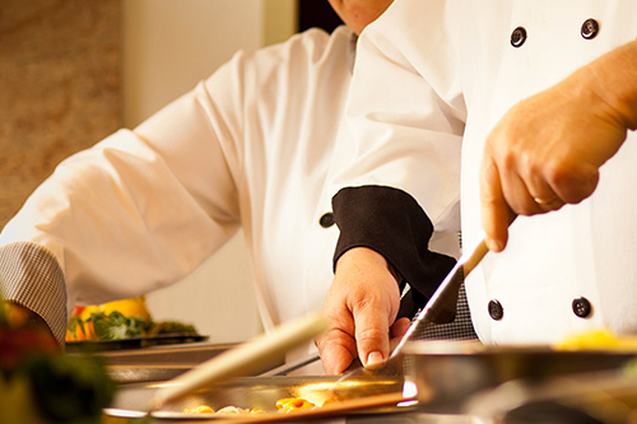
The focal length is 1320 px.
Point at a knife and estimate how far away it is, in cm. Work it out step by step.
Pixel: (429, 312)
Opposite edges: (338, 397), (487, 247)
Span in pixels = sqrt((487 - 338)^2 + (397 - 247)^2) = 211 px
Physical span ≈ 19.4 cm
Depth = focal length * physical span / span in pixels = 1320 * 19.4 / 211 = 121.4 cm
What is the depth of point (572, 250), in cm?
144.7
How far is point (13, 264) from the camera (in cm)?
157.3
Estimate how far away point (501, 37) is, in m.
1.617
